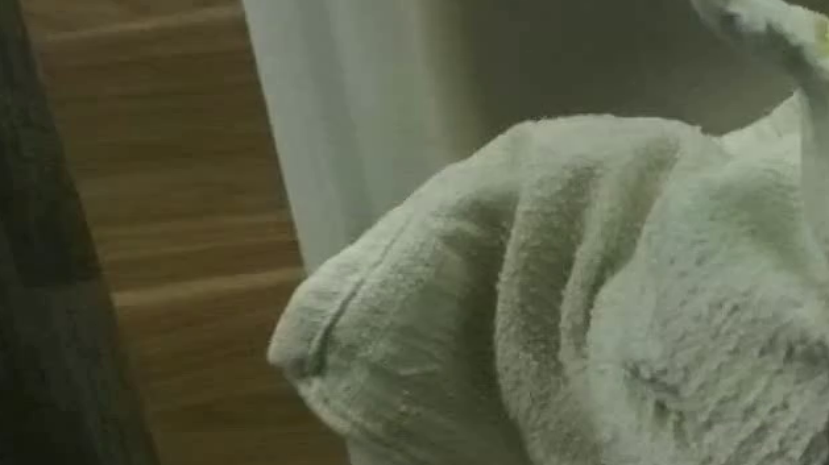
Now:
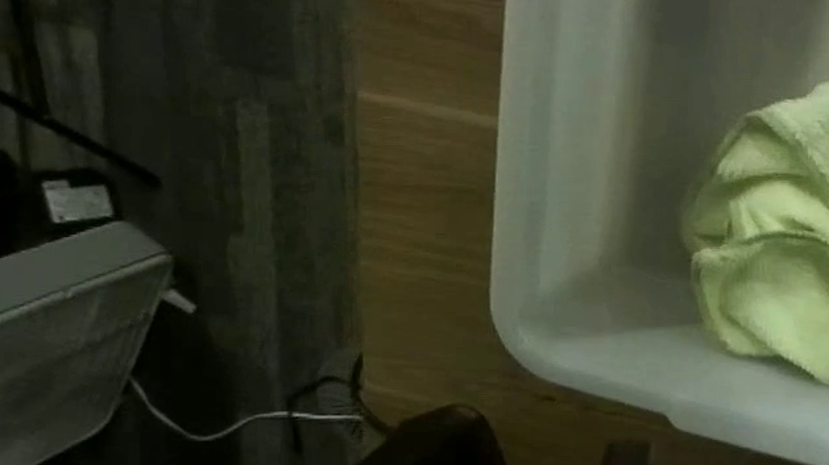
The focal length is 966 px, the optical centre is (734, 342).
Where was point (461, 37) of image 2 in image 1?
[285, 416]
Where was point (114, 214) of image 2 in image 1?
out of view
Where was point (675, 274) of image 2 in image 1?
out of view
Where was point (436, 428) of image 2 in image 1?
out of view
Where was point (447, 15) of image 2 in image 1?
[261, 398]
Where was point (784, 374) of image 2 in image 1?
out of view
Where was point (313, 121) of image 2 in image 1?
out of view
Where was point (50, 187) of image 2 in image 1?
out of view
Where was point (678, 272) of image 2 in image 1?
out of view
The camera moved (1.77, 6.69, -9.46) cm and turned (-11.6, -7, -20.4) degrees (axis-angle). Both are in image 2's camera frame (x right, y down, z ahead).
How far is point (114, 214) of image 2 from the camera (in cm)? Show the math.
In image 1: out of view, so can't triangulate
Depth ~ 186.8 cm
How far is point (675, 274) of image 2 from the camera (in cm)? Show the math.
In image 1: out of view, so can't triangulate
Depth ~ 52.3 cm
